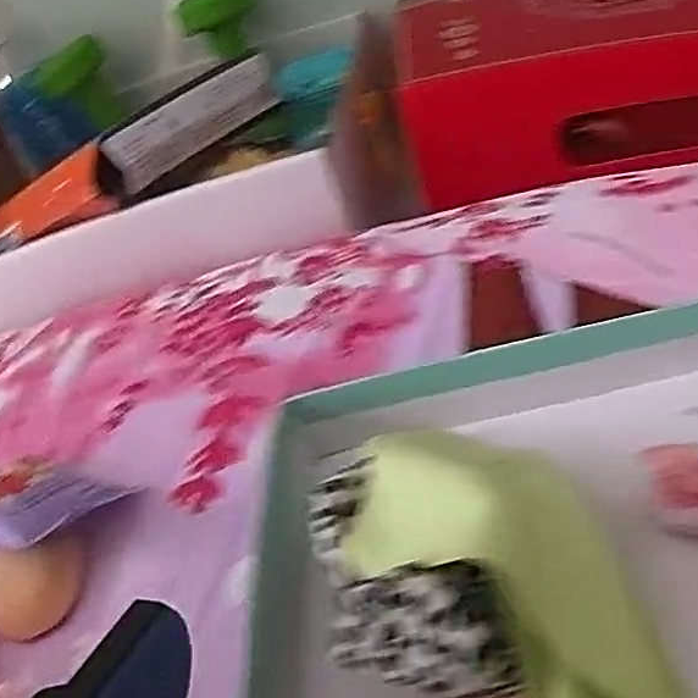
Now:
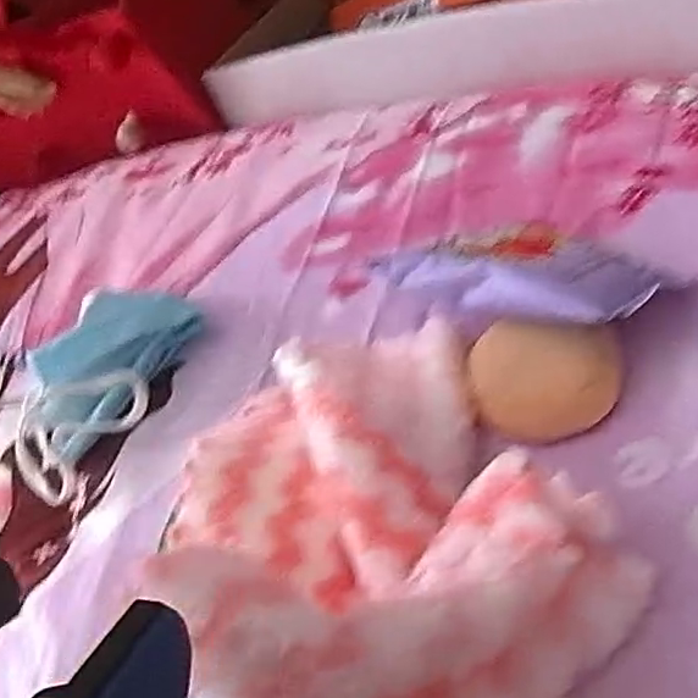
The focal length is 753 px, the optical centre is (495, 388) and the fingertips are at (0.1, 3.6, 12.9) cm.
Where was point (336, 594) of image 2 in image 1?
out of view
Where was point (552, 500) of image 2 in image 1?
out of view
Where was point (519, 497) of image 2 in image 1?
out of view
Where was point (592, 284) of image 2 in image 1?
[29, 515]
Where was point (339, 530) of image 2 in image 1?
out of view
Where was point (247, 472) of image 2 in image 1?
out of view
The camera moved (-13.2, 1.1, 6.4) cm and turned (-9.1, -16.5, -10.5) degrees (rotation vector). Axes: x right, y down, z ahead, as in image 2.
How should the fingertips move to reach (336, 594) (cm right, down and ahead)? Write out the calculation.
Same point in image 1: out of view, so can't triangulate
Depth by eye ≈ 18.6 cm
Right of the camera ≈ -4.1 cm
Down from the camera ≈ 5.3 cm
Offset = (right, down, depth) − fingertips = (-4.1, 5.3, 18.6) − (0.1, 3.6, 12.9) = (-4.2, 1.7, 5.7) cm
Is that point where the fingertips would close? no
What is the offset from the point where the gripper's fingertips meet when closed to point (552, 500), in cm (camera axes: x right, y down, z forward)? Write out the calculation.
Same point in image 1: out of view, so can't triangulate
Depth by eye ≈ 17.9 cm
Right of the camera = (x − centre x) × depth / focal length = (552 − 495) × 17.9 / 753 = 1.4 cm
Down from the camera = (y − centre y) × depth / focal length = (500 − 388) × 17.9 / 753 = 2.7 cm
Offset = (right, down, depth) − fingertips = (1.4, 2.7, 17.9) − (0.1, 3.6, 12.9) = (1.3, -0.9, 5.0) cm
Is that point where the fingertips would close? no
